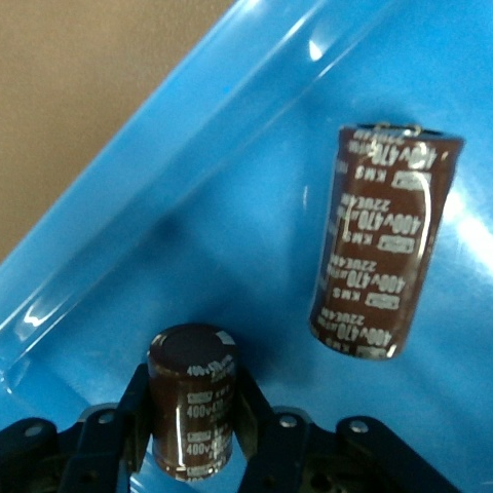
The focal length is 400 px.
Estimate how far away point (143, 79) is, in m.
0.116
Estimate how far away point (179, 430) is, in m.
0.127
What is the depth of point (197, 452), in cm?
13.0
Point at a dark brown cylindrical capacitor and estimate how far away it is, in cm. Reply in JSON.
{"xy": [393, 174], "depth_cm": 9.1}
